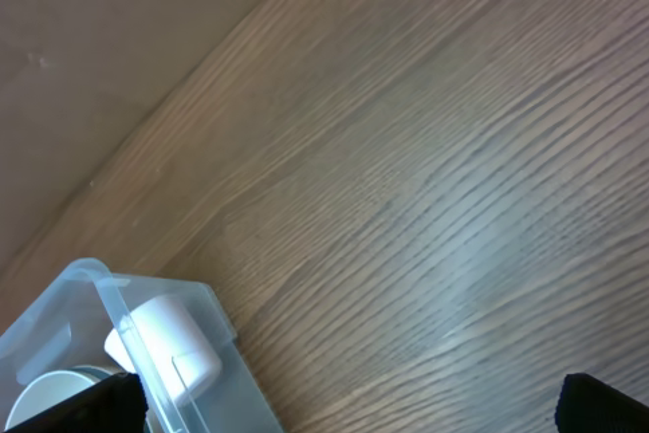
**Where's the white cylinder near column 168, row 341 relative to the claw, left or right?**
left

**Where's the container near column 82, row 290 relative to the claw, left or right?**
left

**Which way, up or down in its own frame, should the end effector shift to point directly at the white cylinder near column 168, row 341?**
down

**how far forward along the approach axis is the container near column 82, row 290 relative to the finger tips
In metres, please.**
0.229m

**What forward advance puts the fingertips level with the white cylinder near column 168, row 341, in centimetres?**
22.5cm

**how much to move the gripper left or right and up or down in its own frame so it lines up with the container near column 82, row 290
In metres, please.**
0.215m to the left; 0.112m down

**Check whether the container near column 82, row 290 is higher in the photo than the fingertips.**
yes

